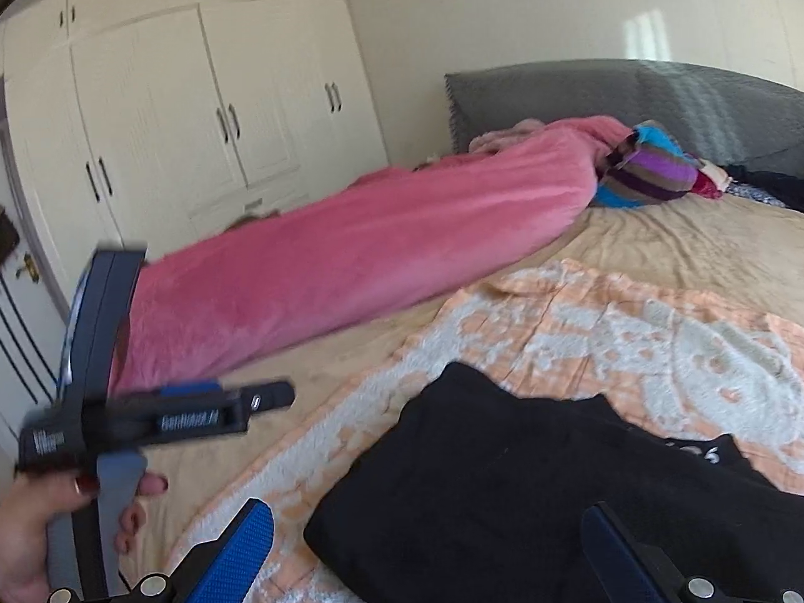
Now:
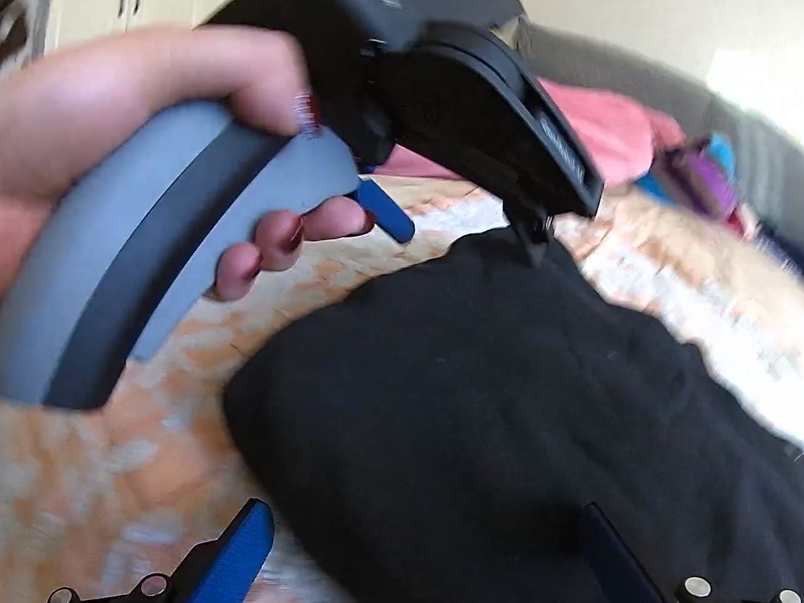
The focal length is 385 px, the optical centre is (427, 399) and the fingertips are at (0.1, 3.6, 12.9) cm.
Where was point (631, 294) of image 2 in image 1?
[564, 363]
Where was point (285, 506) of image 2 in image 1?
[348, 581]
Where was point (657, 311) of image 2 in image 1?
[586, 370]
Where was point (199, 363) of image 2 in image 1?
[288, 516]
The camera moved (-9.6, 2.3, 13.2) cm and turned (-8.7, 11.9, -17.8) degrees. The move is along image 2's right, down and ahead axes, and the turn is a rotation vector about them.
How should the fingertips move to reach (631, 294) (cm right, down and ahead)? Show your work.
In image 1: (564, 363)
Lens distortion: too large to triangulate
Depth by eye ≈ 28.6 cm
Right of the camera ≈ 17.4 cm
Down from the camera ≈ -8.9 cm
Offset = (right, down, depth) - fingertips = (17.4, -8.9, 28.6) - (0.1, 3.6, 12.9) = (17.3, -12.5, 15.7) cm
Is that point where the fingertips would close? no
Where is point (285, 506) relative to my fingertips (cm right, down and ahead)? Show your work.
In image 1: (348, 581)
Lens distortion: too large to triangulate
Depth by eye ≈ 11.1 cm
Right of the camera ≈ -4.4 cm
Down from the camera ≈ 3.3 cm
Offset = (right, down, depth) - fingertips = (-4.4, 3.3, 11.1) - (0.1, 3.6, 12.9) = (-4.5, -0.3, -1.8) cm
Is that point where the fingertips would close? maybe
